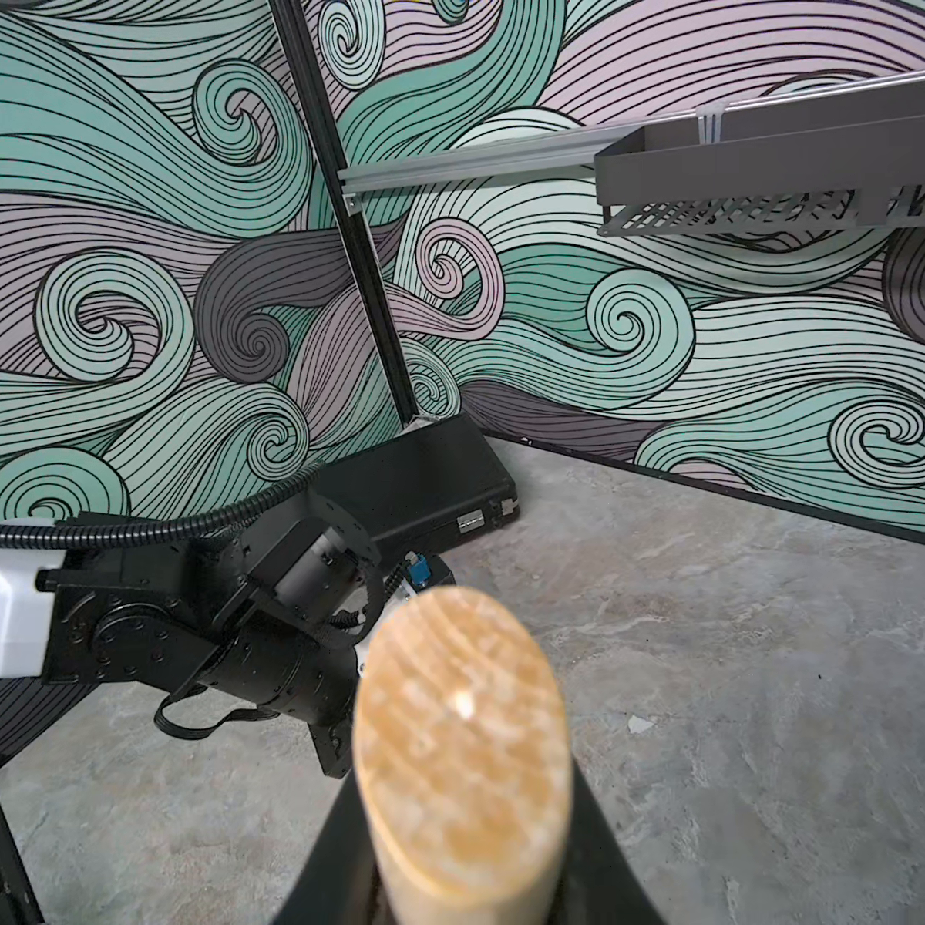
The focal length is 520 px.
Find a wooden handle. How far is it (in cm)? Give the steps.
Location: (502, 749)
Opposite edges: (354, 756), (570, 756)
Span in the image = 570 - 354 = 216 px
Actual span: about 2.8 cm
Distance from the camera = focal length * actual span / span in the image = 520 * 2.8 / 216 = 6.7 cm
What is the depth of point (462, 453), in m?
0.745
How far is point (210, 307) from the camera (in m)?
0.710
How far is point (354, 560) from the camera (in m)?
0.339
